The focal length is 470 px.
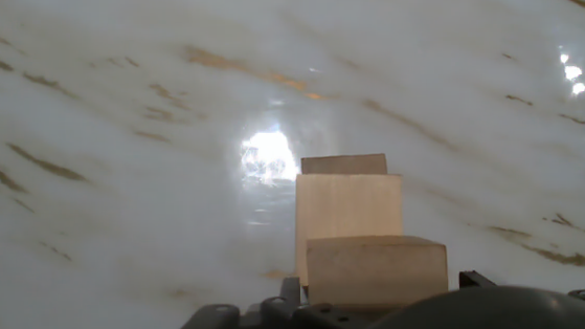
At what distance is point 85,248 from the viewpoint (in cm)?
37.4

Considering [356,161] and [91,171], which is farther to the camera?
[91,171]

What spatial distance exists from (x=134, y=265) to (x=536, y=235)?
315 mm

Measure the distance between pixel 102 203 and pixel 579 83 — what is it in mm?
394

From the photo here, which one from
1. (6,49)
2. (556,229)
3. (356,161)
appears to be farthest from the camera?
(6,49)

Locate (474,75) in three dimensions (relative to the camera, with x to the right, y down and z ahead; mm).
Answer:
(148, -72, 384)

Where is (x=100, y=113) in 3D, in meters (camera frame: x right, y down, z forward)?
(-0.155, -0.041, 0.387)

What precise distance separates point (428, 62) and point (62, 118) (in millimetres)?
300

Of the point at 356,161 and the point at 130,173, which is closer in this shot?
the point at 356,161

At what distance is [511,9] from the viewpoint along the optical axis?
0.390 meters

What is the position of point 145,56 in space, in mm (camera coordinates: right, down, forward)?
(-120, -89, 392)

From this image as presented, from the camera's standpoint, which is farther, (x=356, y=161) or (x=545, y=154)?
(x=545, y=154)

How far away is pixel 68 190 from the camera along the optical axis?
1.246ft

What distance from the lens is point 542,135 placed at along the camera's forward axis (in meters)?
0.377

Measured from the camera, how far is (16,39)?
0.397 m

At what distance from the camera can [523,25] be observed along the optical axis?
389 mm

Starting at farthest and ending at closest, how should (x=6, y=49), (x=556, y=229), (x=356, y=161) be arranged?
(x=6, y=49) > (x=556, y=229) > (x=356, y=161)

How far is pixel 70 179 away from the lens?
381mm

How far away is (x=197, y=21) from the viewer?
39.5 centimetres

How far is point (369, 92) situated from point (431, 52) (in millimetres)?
60

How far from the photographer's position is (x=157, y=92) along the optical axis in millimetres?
388

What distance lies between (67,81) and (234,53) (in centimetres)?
13.8

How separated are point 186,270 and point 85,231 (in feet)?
0.283
